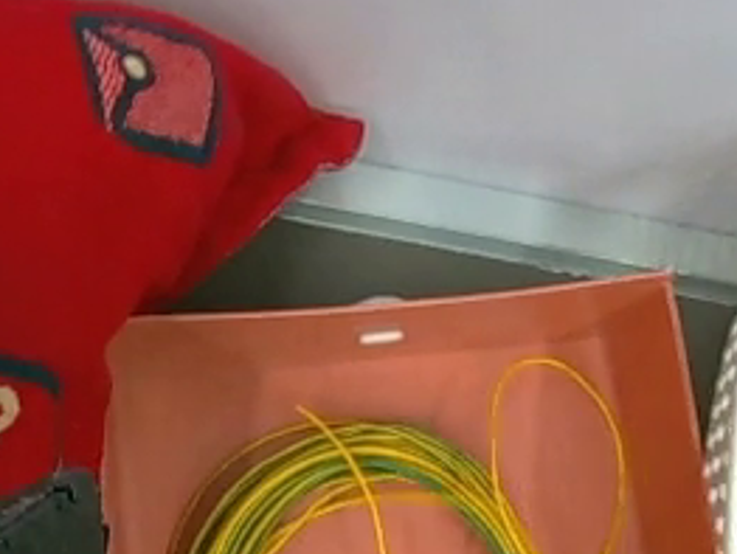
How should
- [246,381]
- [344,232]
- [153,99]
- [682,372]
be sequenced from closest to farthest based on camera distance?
[153,99] → [682,372] → [246,381] → [344,232]

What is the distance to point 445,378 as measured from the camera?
39.0cm

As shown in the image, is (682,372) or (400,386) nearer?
(682,372)

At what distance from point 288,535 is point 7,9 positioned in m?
0.183

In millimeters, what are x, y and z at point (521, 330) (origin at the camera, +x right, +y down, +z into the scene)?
(53, 19, 379)

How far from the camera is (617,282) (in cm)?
34.6

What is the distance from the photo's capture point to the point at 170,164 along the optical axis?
0.996ft

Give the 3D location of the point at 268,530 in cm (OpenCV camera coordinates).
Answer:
(-3.2, 8.3, 35.7)

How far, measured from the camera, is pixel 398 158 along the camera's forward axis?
0.433 metres

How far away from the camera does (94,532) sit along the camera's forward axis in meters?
0.143

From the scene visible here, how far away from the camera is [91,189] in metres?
0.279

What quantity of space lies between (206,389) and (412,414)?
72 millimetres

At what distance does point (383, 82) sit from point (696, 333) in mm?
157

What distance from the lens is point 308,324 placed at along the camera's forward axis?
34.0 centimetres

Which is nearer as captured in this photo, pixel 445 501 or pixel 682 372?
pixel 682 372

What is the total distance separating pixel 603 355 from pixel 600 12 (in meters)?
0.129

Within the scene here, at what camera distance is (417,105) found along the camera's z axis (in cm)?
39.8

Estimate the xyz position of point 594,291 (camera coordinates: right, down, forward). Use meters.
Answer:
(0.073, 0.005, 0.352)

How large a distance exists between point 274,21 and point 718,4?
138 mm

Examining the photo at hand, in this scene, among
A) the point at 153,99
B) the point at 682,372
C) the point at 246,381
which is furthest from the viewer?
the point at 246,381

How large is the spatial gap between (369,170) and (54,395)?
0.200 meters

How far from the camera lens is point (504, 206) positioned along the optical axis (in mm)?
443
